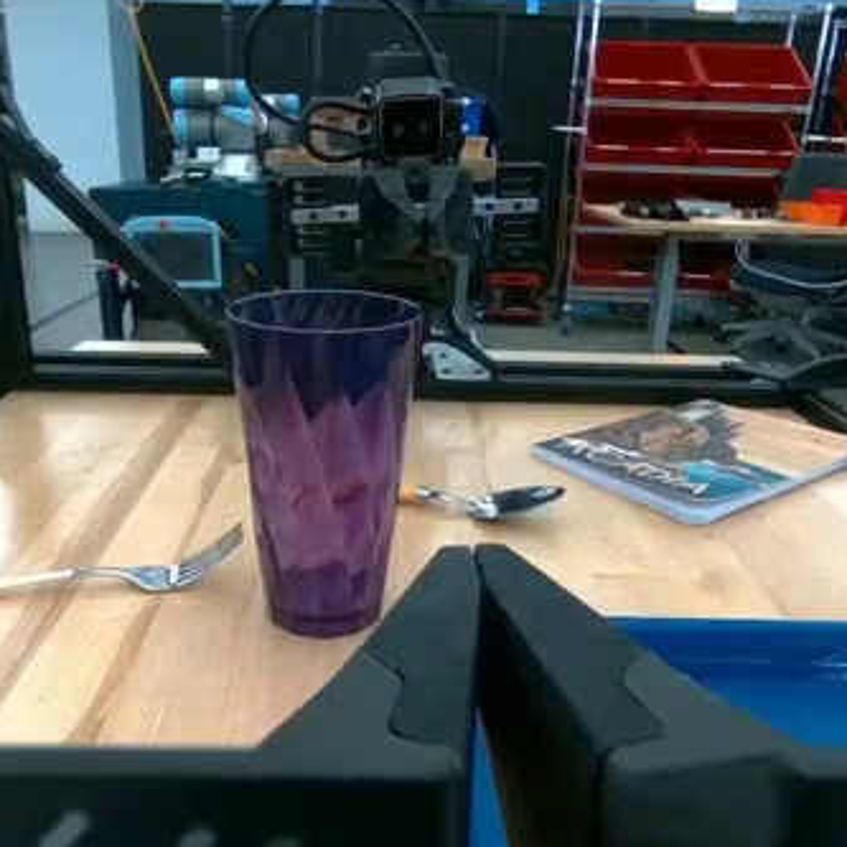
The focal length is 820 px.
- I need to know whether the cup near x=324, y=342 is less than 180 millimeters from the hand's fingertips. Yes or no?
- No.
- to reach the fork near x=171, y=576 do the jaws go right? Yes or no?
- No.
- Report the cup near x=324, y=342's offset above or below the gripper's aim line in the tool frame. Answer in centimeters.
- The gripper's vertical error to the cup near x=324, y=342, expressed in its own frame, is 2.7 centimeters down.
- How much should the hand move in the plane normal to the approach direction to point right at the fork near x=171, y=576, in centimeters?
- The in-plane displacement from the gripper axis to the fork near x=171, y=576 amounts to 12.9 centimeters to the left and 17.3 centimeters down.
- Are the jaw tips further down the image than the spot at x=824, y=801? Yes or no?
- No.
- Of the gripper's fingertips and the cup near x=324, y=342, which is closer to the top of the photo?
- The cup near x=324, y=342 is nearer the top of the photo than the gripper's fingertips.
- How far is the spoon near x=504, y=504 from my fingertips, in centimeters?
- Around 41.8 centimeters, I'd say.
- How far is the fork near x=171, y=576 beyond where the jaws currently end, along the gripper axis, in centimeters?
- Still 29.7 centimeters.
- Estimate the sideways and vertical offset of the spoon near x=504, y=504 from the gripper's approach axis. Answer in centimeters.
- Move 6.3 centimeters to the right and 16.8 centimeters down.
